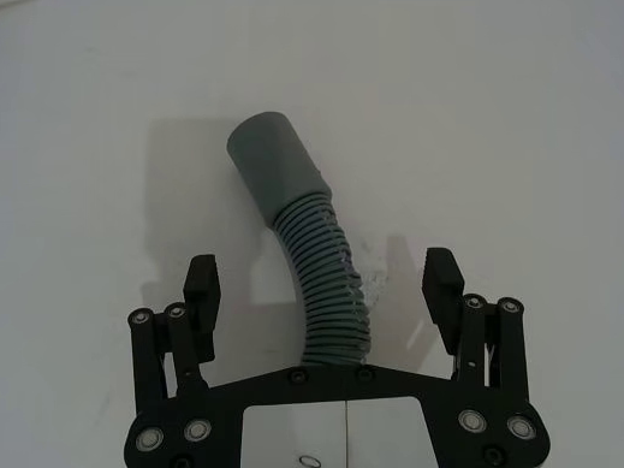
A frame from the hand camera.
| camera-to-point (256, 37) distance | 9.1in |
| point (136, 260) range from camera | 7.5in |
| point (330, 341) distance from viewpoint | 6.4in |
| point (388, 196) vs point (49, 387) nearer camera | point (49, 387) |
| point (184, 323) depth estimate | 5.8in |
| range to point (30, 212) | 7.6in |
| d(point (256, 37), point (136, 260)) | 4.9in |
